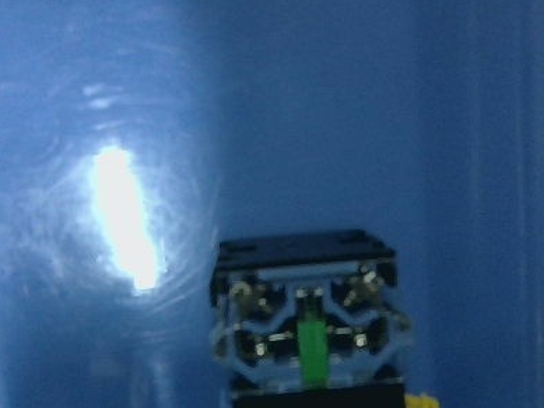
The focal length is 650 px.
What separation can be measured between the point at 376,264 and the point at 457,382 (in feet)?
0.161

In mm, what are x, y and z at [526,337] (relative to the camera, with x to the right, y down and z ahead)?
(59, 31, 147)

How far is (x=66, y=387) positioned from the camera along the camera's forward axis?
0.466 ft

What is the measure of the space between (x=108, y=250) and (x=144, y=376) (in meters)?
0.030

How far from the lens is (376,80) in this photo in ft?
0.447

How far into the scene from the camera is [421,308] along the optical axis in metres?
0.145

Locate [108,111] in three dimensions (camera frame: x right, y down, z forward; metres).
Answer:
(-0.033, -0.019, 0.133)

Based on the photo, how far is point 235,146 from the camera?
0.137 m

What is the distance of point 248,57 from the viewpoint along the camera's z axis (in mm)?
134

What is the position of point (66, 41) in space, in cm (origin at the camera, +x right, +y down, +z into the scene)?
(-4.0, -3.2, 13.1)

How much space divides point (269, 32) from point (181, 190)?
37 millimetres

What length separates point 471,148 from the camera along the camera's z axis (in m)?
0.139

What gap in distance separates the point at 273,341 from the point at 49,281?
0.170 ft

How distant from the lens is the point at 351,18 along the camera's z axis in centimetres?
13.4

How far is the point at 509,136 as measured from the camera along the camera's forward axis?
140mm

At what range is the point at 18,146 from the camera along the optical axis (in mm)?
133

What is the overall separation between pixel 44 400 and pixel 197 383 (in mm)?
34

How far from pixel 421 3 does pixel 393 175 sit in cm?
3.5
